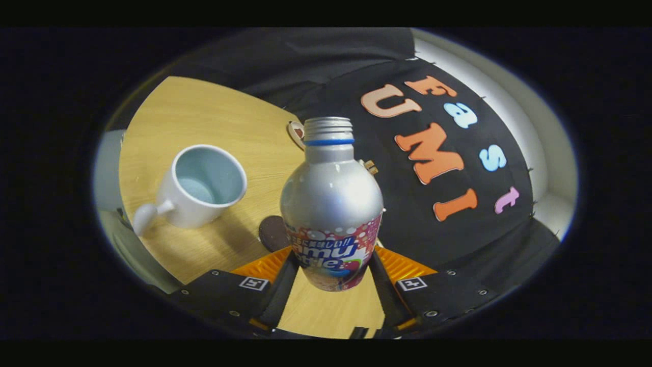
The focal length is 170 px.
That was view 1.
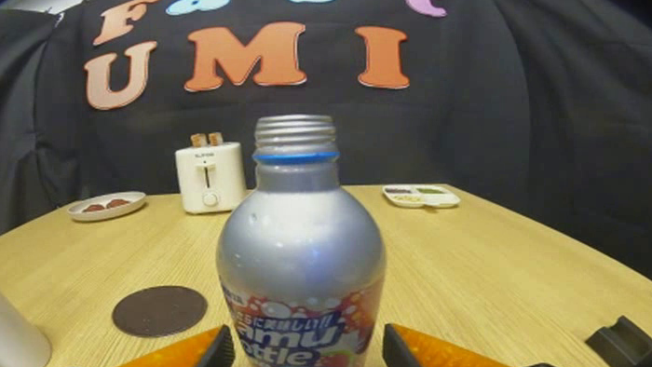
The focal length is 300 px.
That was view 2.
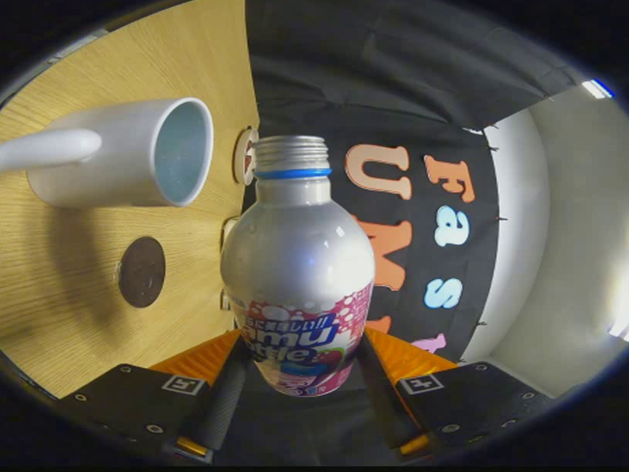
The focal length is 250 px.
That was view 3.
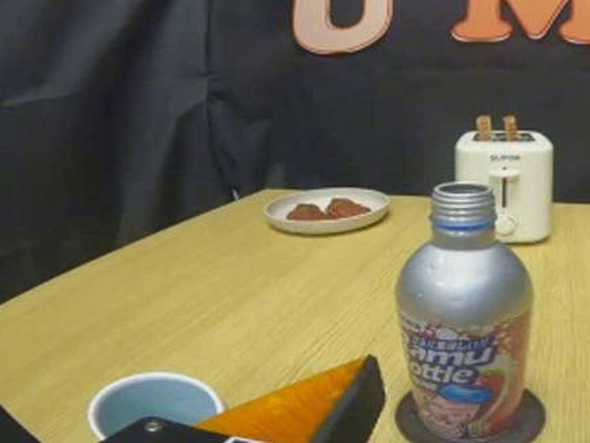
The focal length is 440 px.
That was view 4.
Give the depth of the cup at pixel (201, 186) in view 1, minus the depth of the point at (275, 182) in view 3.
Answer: 3.5 inches
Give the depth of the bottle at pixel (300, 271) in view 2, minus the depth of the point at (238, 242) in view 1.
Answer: -4.5 inches
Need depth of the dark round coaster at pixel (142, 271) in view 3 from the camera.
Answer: ~9.1 inches
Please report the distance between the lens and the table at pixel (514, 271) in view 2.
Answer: ~12.0 inches
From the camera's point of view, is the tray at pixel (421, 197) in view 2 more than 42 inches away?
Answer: no
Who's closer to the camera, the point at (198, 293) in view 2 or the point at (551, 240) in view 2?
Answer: the point at (198, 293) in view 2
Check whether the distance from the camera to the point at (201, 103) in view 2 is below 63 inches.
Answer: yes
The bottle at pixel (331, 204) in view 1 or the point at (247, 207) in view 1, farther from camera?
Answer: the point at (247, 207) in view 1
